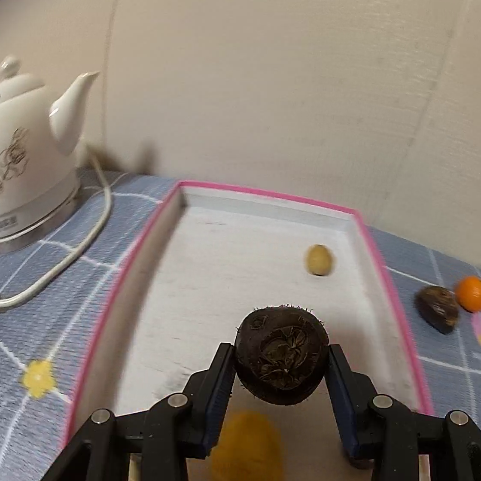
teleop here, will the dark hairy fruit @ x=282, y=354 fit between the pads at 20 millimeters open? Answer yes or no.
no
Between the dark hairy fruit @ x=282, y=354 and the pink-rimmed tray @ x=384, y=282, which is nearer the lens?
the dark hairy fruit
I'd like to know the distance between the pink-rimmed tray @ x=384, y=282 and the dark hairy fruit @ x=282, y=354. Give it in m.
0.128 meters
